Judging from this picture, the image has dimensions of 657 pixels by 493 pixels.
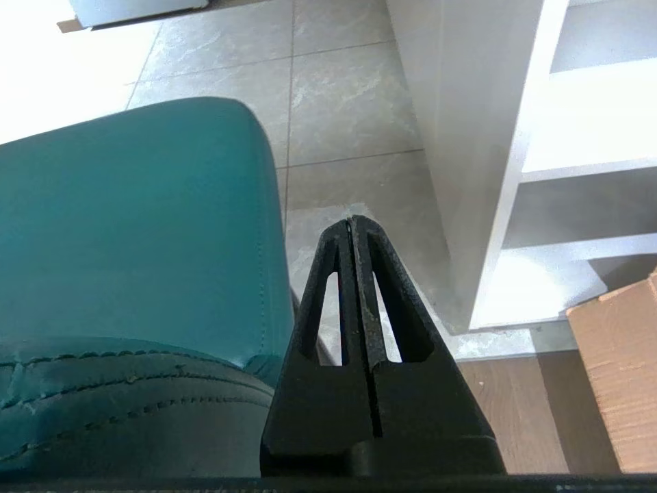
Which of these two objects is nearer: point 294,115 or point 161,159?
point 161,159

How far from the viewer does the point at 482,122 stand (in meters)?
0.61

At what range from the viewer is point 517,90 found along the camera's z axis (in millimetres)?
467

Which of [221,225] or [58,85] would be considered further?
[58,85]

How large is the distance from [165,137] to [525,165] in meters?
0.38

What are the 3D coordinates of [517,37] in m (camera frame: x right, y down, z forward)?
(0.195, -0.217, 0.455)

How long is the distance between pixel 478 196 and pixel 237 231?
19.68 inches

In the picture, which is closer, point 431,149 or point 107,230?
point 107,230

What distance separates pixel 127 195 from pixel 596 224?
2.721 ft

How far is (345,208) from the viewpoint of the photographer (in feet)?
3.50

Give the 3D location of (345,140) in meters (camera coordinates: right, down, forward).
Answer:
(0.043, -0.298, 1.225)

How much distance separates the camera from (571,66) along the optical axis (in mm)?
566

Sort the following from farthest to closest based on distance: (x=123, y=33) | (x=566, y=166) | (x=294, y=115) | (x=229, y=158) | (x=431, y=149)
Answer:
(x=123, y=33) > (x=294, y=115) > (x=431, y=149) > (x=566, y=166) > (x=229, y=158)

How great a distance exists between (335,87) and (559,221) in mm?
828

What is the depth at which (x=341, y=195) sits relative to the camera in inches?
43.30

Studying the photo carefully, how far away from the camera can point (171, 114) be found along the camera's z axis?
0.32m

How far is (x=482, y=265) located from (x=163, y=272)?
1.809 feet

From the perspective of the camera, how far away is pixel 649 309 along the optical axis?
0.62m

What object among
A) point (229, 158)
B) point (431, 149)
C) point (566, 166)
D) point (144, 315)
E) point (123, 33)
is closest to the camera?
point (144, 315)

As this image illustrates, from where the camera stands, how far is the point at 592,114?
50.9 centimetres

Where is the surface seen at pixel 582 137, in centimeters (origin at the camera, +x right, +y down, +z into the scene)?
(27.9, -12.1, 48.7)

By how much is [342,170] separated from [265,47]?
723 mm

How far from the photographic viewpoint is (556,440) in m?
0.72
